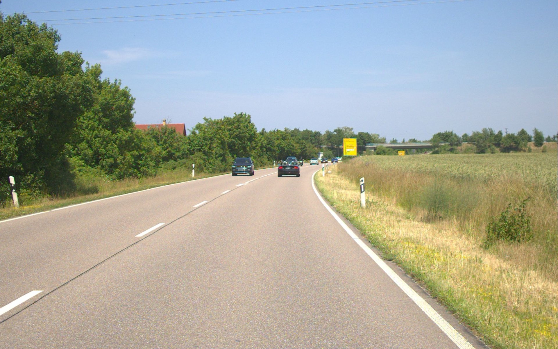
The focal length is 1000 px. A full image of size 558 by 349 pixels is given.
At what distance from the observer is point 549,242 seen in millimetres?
17852

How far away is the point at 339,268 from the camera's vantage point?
1401cm

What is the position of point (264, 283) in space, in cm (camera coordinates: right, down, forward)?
(-16, 138, 1230)

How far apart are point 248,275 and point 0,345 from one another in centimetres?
521

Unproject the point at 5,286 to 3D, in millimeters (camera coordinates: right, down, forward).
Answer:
(-3269, 1378, 11994)

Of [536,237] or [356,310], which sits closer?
[356,310]

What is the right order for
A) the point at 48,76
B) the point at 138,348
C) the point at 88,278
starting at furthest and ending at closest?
1. the point at 48,76
2. the point at 88,278
3. the point at 138,348

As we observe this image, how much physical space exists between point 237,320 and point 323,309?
48.0 inches

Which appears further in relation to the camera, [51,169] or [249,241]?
[51,169]

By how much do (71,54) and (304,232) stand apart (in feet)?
81.6

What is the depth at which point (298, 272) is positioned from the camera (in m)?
13.5

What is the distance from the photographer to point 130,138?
5993 centimetres

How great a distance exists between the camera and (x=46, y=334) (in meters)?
8.69

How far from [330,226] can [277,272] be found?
905 centimetres

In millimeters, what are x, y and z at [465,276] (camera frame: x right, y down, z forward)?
(2327, 1293, 12297)

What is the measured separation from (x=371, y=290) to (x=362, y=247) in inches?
226

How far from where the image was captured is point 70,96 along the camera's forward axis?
3976 cm

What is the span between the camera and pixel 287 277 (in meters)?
12.9

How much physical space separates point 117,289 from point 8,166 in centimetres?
3023

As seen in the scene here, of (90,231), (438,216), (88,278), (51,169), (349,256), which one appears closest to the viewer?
(88,278)

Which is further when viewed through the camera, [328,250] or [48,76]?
[48,76]

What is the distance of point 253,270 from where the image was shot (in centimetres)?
1372

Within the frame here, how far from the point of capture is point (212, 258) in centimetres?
1541
